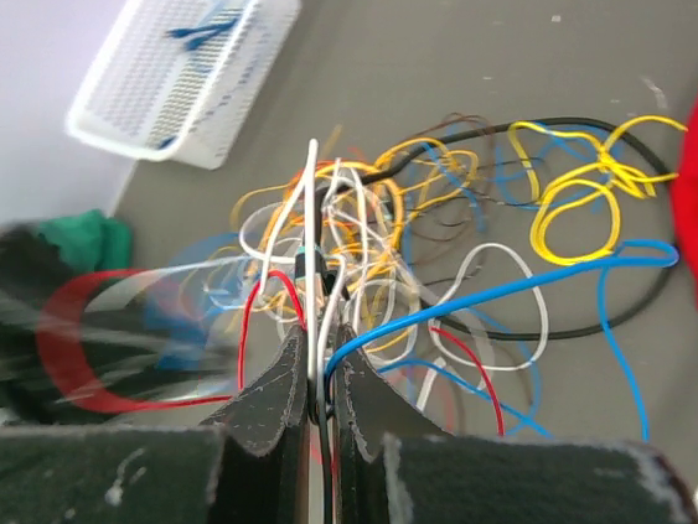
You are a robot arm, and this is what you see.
Question: which is nearer, pixel (32, 278) or pixel (352, 74)
A) pixel (352, 74)
B) pixel (32, 278)
Answer: B

Question: For this image, determine the depth of pixel (449, 270).
A) 255 mm
B) 471 mm
C) 138 mm
Answer: B

Question: Pixel (635, 68) is how far from the camera?
A) 458 mm
B) 996 mm
C) 211 mm
Answer: A

Question: Looking at this photo, what's the depth of pixel (67, 4)?
A) 1368 mm
B) 2716 mm
C) 689 mm
Answer: C

Question: Give me the range from the camera to pixel (386, 26).
A) 280 mm
B) 616 mm
Answer: B

